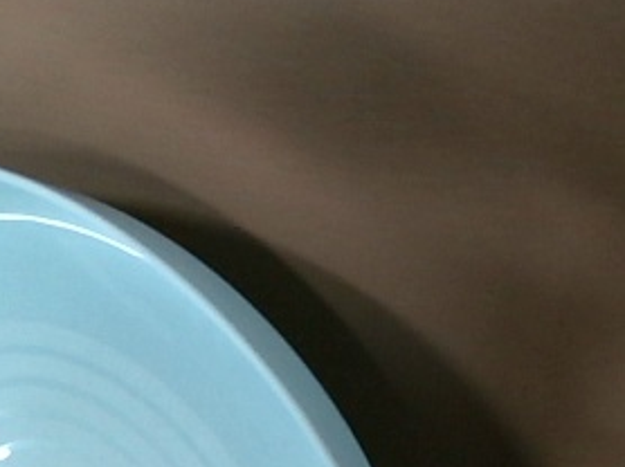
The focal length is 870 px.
What is the depth value of point (338, 326) in millimeters? Return JSON.
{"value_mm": 164}

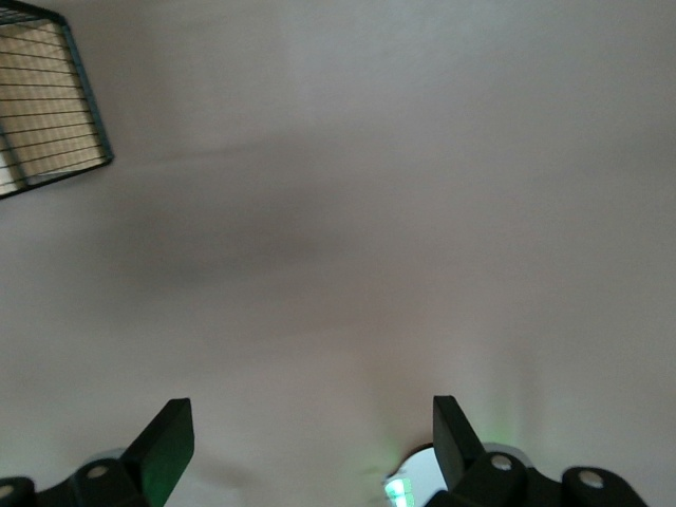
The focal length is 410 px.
What is the depth value of point (545, 81) in millimeters? Return JSON.
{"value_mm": 454}

